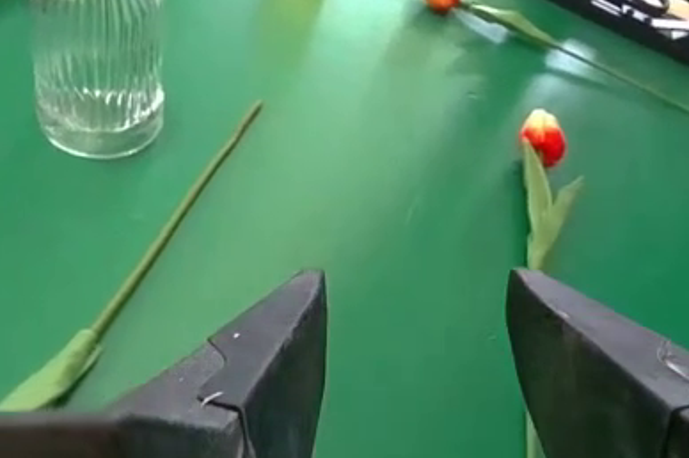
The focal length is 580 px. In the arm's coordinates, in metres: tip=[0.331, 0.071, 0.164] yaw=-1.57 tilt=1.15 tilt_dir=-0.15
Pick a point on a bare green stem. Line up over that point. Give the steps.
Bare green stem: pixel (148, 261)
Spot straight below the gripper: below the picture
Error right in the picture ≈ -0.069 m
Error up in the picture ≈ 0.110 m
Picture right, in the arm's axes = (cos(yaw), sin(yaw)) = (cos(-1.57), sin(-1.57)) = (0.001, -1.000)
Picture up, in the arm's axes = (-sin(yaw), cos(yaw)) = (1.000, 0.001)
Move = error right × picture right + error up × picture up = -0.069 × (0.001, -1.000) + 0.110 × (1.000, 0.001) = (0.110, 0.069) m
Target = tip + move = (0.331, 0.071) + (0.110, 0.069) = (0.441, 0.140) m
Length of the move = √(0.110² + 0.069²) = 0.130 m
Lined up before moving (within 0.02 m)? 0.130 ≥ 0.02, so no
